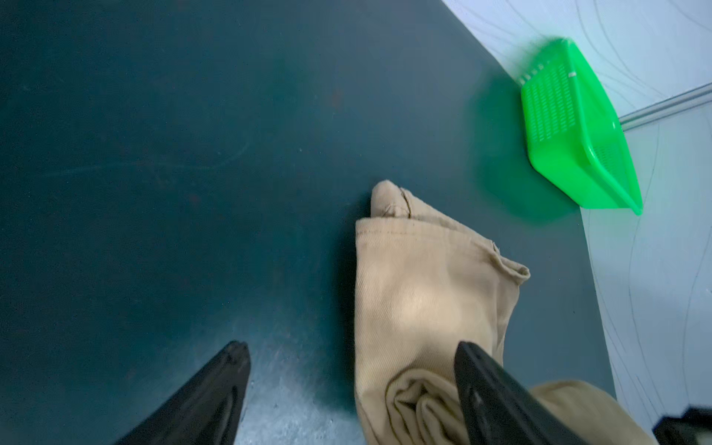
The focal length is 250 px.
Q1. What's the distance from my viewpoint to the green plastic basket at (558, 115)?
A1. 423 mm

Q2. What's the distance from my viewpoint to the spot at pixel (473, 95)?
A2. 401 mm

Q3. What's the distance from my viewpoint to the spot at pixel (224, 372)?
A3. 79 mm

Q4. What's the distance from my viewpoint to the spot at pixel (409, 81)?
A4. 311 mm

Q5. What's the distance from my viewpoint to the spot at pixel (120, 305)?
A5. 129 mm

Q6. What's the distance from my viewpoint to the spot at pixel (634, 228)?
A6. 542 mm

